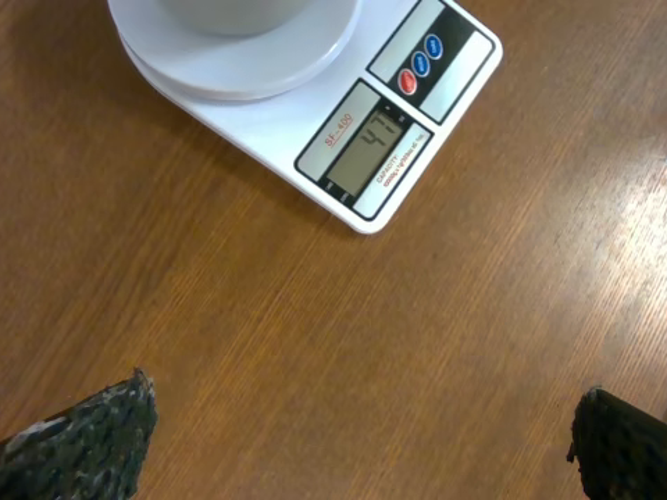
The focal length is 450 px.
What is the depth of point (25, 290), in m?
0.257
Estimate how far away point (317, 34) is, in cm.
25.1
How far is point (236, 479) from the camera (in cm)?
24.8
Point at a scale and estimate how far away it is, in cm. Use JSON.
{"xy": [338, 95], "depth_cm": 26.3}
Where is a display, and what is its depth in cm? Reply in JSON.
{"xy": [360, 160], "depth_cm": 26.2}
